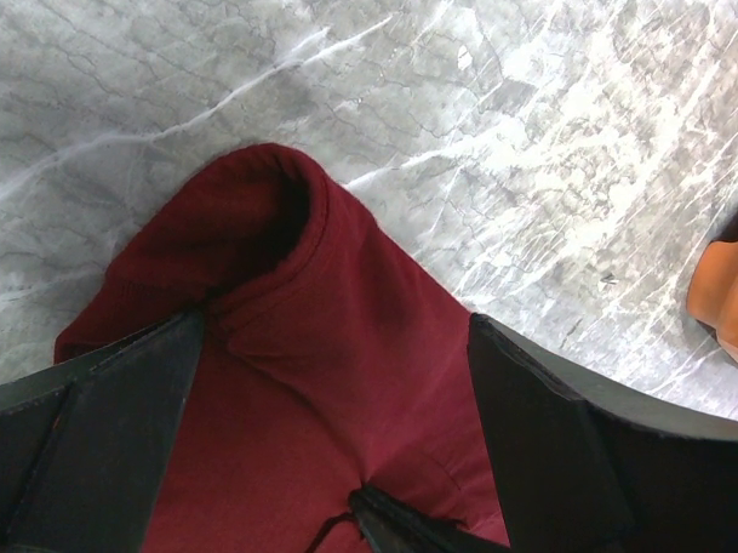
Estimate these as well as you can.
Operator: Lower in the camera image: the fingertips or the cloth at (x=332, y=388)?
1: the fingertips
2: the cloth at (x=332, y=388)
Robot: 2
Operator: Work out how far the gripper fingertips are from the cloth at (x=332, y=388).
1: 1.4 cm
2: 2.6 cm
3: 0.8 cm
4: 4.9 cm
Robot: 4
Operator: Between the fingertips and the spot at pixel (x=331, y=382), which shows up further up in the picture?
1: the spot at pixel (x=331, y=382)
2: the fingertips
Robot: 2
